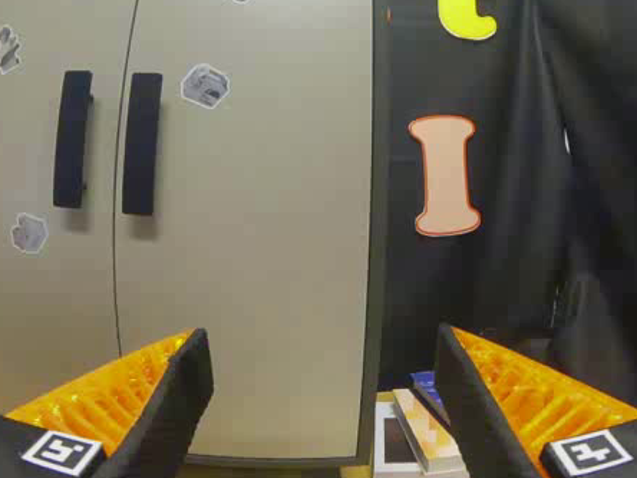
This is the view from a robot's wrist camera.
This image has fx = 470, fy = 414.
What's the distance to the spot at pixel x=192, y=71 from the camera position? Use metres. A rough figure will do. 0.44 metres.
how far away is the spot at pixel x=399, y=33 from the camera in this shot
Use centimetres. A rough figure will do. 100 centimetres.
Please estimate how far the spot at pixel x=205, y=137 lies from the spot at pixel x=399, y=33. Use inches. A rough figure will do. 31 inches.
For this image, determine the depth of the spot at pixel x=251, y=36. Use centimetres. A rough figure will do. 44 centimetres.
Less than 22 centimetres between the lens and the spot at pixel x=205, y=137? Nope.
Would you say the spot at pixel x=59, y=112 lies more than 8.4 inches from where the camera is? Yep.
